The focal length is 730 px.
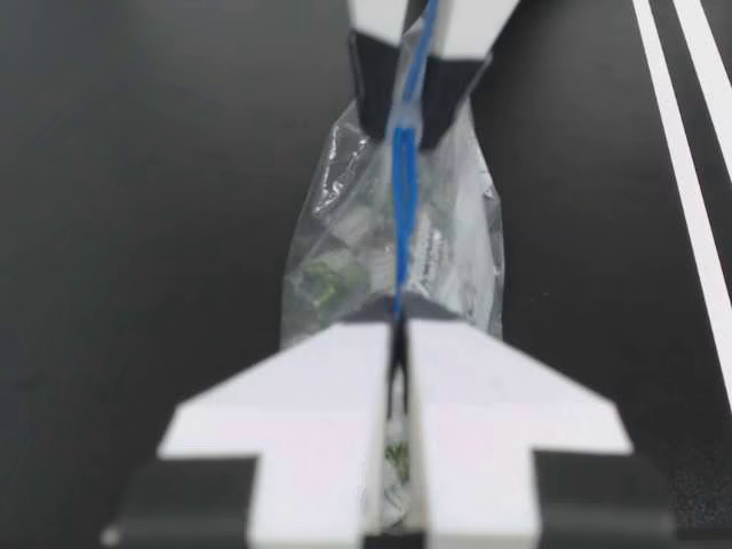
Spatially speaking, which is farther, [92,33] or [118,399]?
[92,33]

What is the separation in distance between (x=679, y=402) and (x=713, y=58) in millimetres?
222

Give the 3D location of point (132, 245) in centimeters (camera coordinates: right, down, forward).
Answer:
(-11.3, -1.1, 32.1)

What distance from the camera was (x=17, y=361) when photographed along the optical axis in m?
0.284

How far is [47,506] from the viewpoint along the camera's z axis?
0.825 ft

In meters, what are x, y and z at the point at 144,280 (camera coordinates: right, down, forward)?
(-0.103, 0.004, 0.309)

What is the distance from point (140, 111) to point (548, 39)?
23.3 cm

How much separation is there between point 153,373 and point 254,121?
14.7 centimetres

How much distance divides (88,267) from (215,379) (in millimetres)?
82

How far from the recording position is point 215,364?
0.286m

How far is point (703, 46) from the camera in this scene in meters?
0.414

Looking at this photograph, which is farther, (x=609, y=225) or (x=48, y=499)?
(x=609, y=225)

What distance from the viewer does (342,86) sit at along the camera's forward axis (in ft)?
1.275

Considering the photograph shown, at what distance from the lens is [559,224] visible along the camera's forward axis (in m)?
0.338

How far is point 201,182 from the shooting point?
1.129 feet

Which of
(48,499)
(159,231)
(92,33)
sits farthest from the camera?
(92,33)

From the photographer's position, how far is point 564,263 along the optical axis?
1.062 feet

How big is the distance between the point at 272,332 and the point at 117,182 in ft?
0.375

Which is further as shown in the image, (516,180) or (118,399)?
(516,180)

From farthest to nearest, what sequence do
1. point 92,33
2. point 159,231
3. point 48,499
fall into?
point 92,33, point 159,231, point 48,499

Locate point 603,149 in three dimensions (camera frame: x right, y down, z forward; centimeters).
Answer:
(10.9, -6.2, 37.0)

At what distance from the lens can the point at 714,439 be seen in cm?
27.5

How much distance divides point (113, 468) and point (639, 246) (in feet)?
0.782
